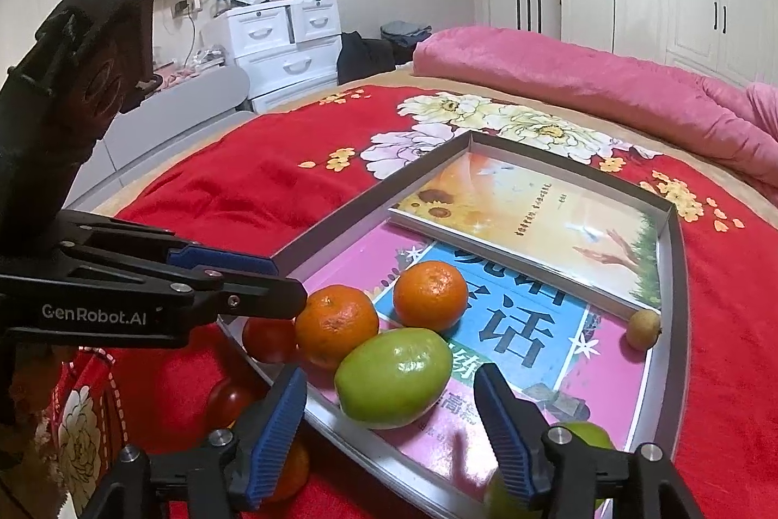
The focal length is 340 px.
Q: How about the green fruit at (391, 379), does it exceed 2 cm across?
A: yep
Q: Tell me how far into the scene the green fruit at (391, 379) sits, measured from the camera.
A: about 124 mm
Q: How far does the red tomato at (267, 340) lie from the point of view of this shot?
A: about 152 mm
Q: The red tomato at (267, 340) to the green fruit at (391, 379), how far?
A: about 67 mm
